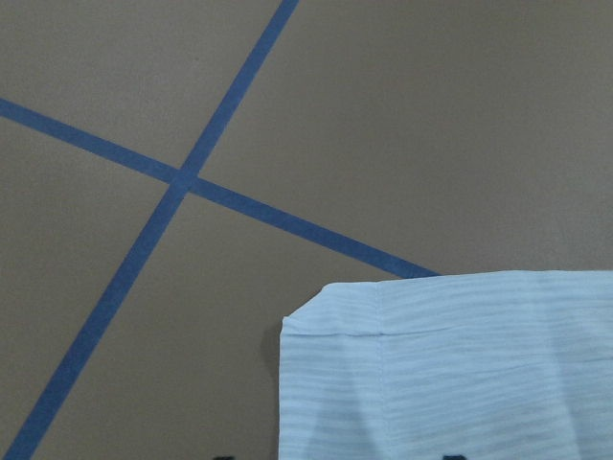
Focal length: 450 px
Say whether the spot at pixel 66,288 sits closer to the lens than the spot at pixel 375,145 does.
Yes.
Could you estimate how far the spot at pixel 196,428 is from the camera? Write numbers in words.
Nineteen centimetres.
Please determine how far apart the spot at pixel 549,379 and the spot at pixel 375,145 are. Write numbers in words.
Fifteen centimetres.
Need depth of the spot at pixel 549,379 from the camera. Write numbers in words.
Twenty-one centimetres.
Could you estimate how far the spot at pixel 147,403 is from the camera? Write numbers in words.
Nineteen centimetres.
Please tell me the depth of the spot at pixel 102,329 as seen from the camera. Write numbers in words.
Twenty centimetres.
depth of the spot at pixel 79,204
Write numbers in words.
Twenty-two centimetres.
